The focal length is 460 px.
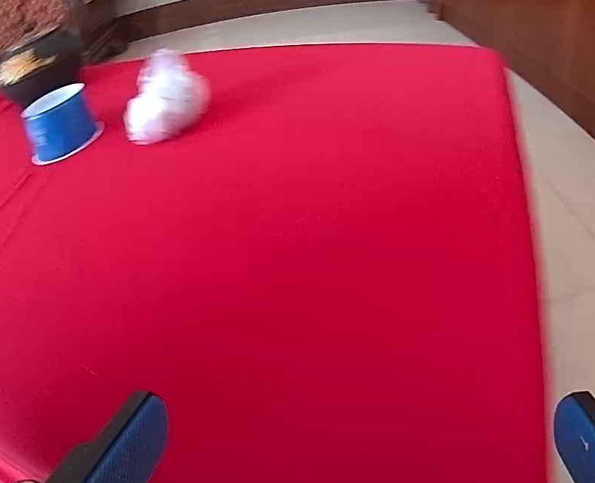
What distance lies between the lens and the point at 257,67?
50.6 centimetres

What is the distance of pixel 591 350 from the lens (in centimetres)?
65.0

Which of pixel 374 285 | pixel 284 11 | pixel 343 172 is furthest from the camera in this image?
pixel 284 11

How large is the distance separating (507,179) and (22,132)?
0.557 metres

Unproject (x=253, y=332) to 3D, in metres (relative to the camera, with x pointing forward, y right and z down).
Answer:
(0.218, -0.021, 0.043)

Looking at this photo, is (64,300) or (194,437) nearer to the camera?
(194,437)

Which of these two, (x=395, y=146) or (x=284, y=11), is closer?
(x=395, y=146)

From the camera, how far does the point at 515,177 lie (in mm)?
283

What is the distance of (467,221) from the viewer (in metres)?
0.254

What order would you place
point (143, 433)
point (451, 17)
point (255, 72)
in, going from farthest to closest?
point (451, 17), point (255, 72), point (143, 433)

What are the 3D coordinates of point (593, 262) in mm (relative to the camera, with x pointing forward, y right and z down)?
(794, 597, 37)

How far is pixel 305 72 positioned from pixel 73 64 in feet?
1.195

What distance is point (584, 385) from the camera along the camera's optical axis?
607mm

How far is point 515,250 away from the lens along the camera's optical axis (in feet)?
0.763

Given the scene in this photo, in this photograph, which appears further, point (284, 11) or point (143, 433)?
point (284, 11)

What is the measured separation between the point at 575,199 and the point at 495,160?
0.828 m

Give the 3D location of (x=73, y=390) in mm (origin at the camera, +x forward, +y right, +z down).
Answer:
(206, -116, 73)

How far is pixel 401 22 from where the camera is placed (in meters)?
2.140

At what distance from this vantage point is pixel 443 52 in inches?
18.90

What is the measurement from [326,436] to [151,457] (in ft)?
0.297

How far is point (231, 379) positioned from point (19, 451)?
0.399ft

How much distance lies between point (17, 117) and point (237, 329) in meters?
0.556

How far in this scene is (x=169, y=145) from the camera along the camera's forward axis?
0.386 m
